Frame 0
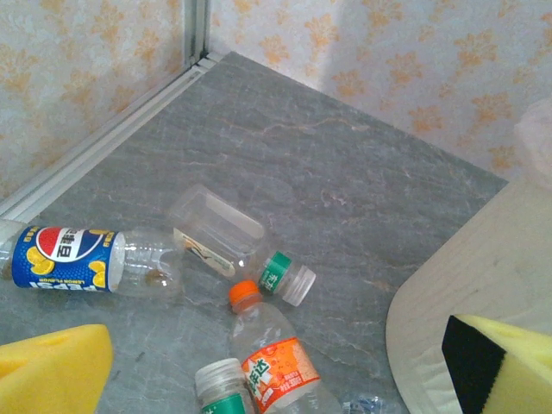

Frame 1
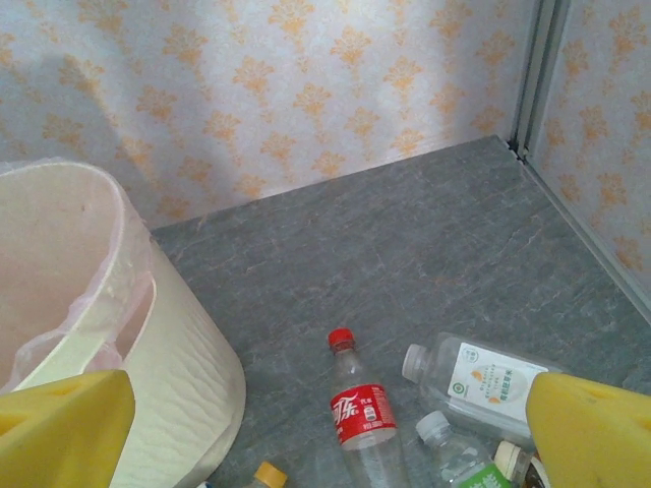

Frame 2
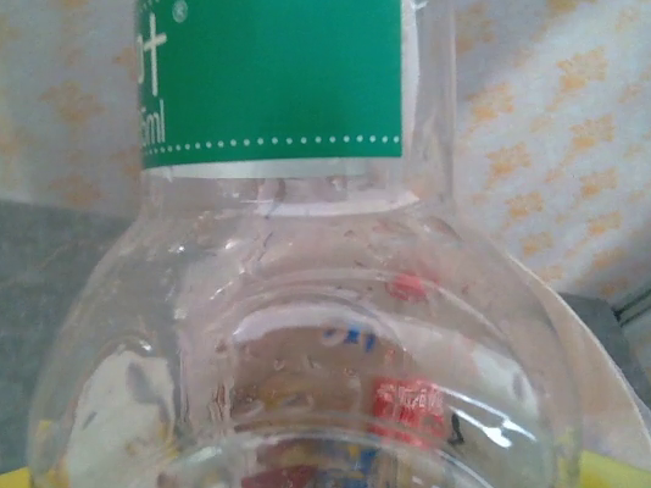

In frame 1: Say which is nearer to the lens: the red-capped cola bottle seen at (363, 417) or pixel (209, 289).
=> red-capped cola bottle seen at (363, 417)
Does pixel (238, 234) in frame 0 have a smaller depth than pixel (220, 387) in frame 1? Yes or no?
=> yes
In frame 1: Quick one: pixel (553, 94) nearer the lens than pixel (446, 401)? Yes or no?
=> no
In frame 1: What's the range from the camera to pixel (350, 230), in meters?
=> 0.633
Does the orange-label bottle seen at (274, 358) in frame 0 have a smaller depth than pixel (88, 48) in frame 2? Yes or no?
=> yes
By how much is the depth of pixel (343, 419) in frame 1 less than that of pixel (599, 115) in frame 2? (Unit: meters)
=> 0.157
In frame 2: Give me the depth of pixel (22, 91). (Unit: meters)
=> 0.472
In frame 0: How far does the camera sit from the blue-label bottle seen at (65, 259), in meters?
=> 0.289
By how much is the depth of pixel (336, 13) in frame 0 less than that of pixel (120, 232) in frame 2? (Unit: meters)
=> 0.091
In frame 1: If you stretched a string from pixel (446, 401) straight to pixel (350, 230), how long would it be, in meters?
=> 0.305
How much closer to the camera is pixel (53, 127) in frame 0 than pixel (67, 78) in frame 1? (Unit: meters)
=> 0.077
